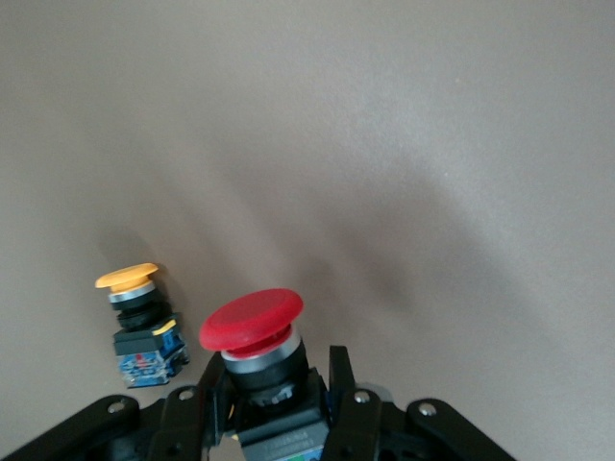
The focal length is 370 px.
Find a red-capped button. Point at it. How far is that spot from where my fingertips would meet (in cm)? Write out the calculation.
Where the fingertips would meet: at (285, 367), depth ≈ 16.4 cm
Red-capped button: at (259, 316), depth ≈ 12.9 cm
Forward = object depth - fingertip depth = 12.9 - 16.4 = -3.5 cm
Right of the fingertips ≈ -0.6 cm
Down from the fingertips ≈ -3.0 cm
Total distance = √(forward² + right² + down²) = √((-3.5)² + (-0.6)² + (-3.0)²) = 4.6 cm
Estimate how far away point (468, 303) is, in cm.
22.3
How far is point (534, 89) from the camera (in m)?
0.201
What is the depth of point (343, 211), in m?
0.231
